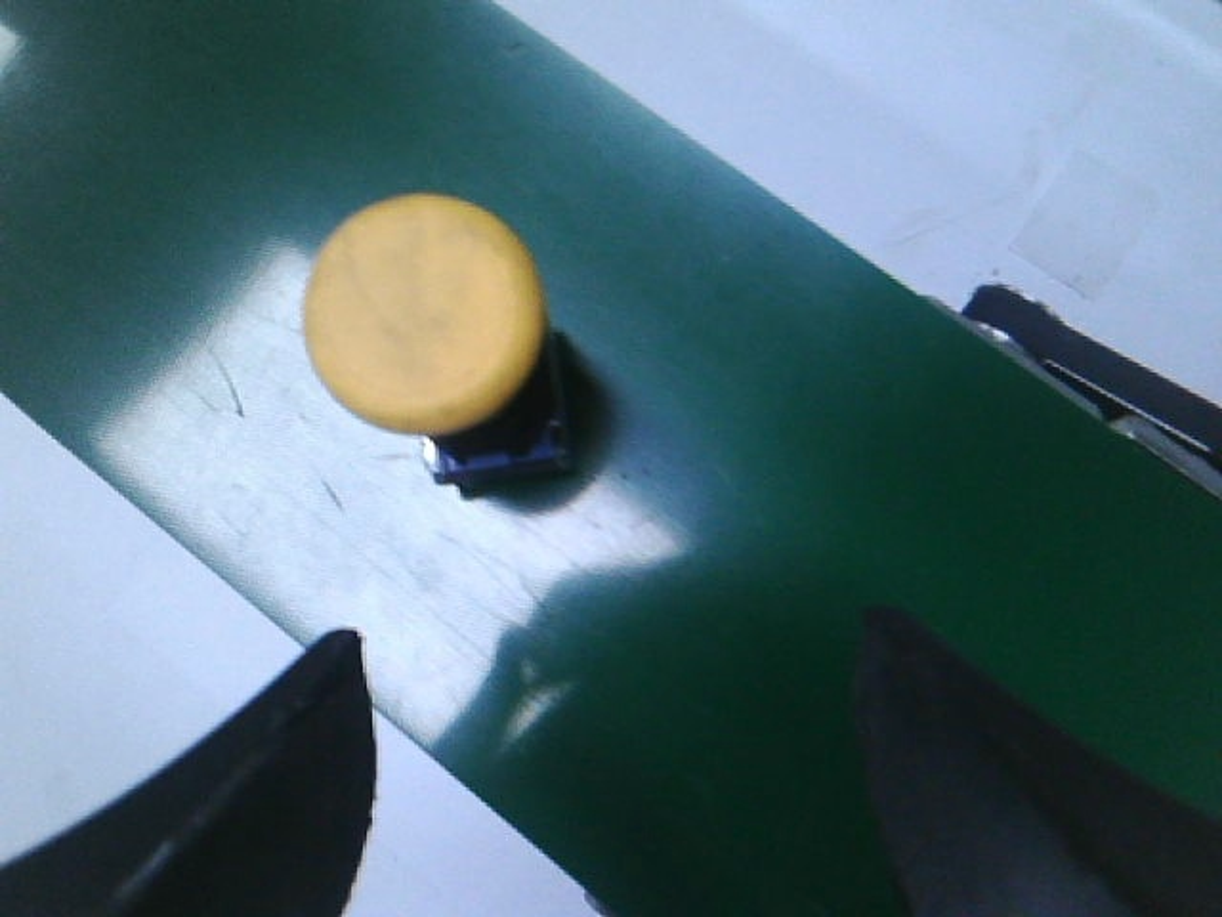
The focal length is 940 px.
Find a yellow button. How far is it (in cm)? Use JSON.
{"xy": [426, 314], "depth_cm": 13.5}
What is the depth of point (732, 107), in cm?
29.8
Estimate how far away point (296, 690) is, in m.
0.10
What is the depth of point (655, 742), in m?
0.20
